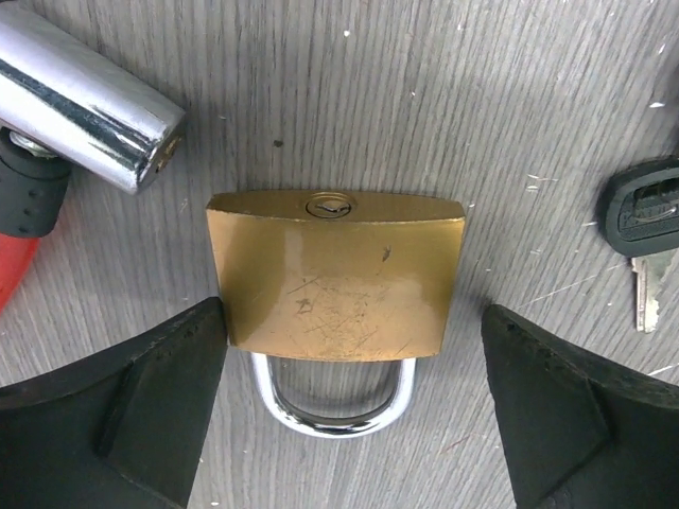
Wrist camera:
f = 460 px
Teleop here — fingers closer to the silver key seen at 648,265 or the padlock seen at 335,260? The fingertips lie closer to one of the silver key seen at 648,265 and the padlock seen at 335,260: the padlock.
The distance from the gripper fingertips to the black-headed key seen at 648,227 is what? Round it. The gap between the jaw tips and the black-headed key seen at 648,227 is about 4 inches.
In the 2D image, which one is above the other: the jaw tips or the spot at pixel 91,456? In the 2D image, the jaw tips are above the spot at pixel 91,456.
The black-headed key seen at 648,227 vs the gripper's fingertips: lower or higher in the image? The black-headed key seen at 648,227 is higher in the image.
